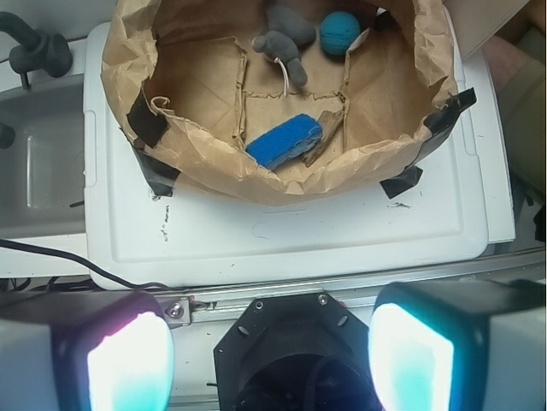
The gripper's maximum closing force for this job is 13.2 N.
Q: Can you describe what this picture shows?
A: A robot's gripper camera looks down at an open brown paper bag holding a few small items, set on a white plastic surface beside a sink.
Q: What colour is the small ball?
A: Blue
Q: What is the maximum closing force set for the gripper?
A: 13.2 N
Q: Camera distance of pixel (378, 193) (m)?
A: 0.281 m
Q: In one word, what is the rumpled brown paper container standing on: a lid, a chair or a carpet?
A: Lid
